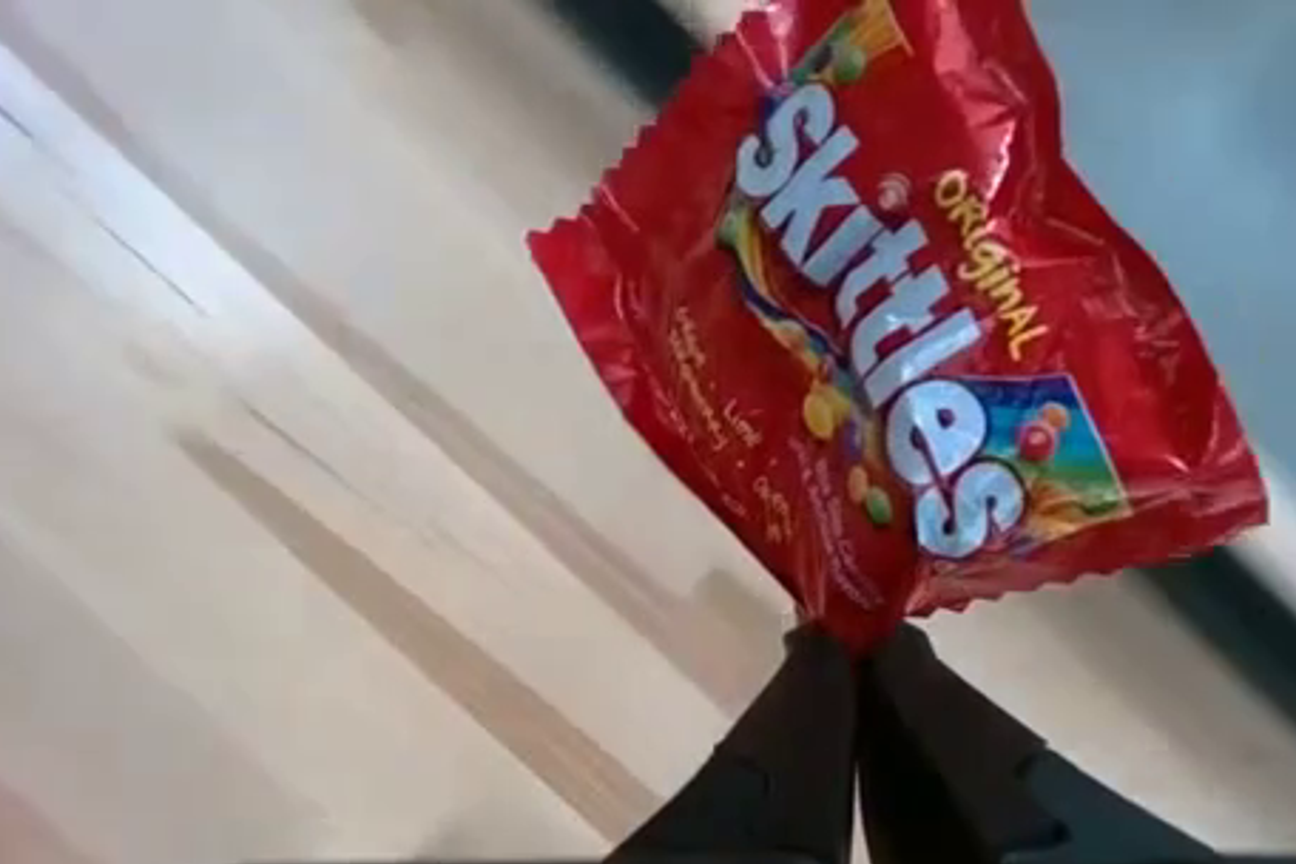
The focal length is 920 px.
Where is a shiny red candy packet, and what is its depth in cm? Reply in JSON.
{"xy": [882, 325], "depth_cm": 9.2}
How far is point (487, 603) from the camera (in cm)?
21.7
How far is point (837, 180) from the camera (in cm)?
9.4
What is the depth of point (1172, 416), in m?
0.088
